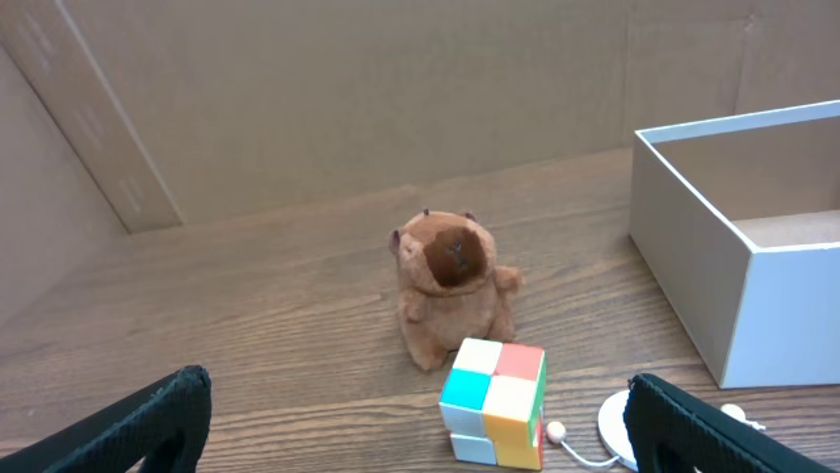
Query: After a 34 centimetres push forward along its pointing axis, is the end effector still shy of the brown plush animal?
Result: nope
Query: To aim at the multicolour cube, where should the TCP go, across and up or down in cm? Tell me briefly.
Result: 4.0 centimetres to the right and 10.3 centimetres down.
Query: Is the brown plush animal left or right of the robot hand? Tell me briefly.
Result: The brown plush animal? right.
